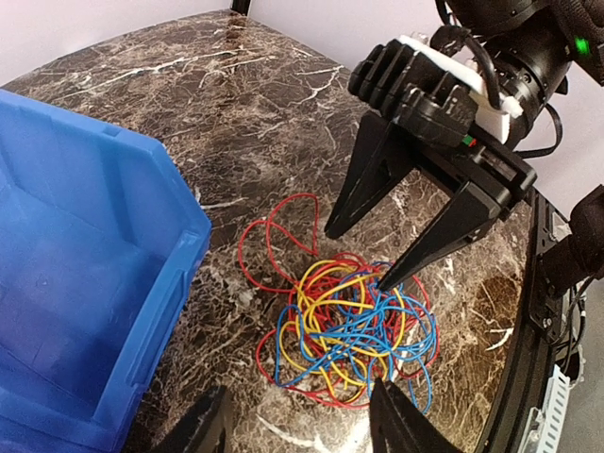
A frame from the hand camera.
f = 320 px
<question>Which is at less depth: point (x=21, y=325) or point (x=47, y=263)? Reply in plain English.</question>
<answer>Of point (x=21, y=325) and point (x=47, y=263), the lower depth value goes to point (x=21, y=325).</answer>
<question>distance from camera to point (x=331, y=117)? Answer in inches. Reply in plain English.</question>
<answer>The z-distance from the camera to point (x=331, y=117) is 16.1 in.</answer>
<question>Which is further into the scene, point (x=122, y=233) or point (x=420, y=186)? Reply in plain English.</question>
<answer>Of point (x=122, y=233) and point (x=420, y=186), the one farther from the camera is point (x=420, y=186).</answer>
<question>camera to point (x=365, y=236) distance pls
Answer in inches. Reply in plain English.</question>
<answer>The camera sees point (x=365, y=236) at a depth of 12.1 in.</answer>
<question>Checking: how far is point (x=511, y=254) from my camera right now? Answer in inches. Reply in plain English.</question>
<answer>The z-distance from the camera to point (x=511, y=254) is 14.1 in.</answer>
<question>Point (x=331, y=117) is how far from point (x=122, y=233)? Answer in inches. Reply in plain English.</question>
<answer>The actual distance between point (x=122, y=233) and point (x=331, y=117) is close to 11.7 in.</answer>
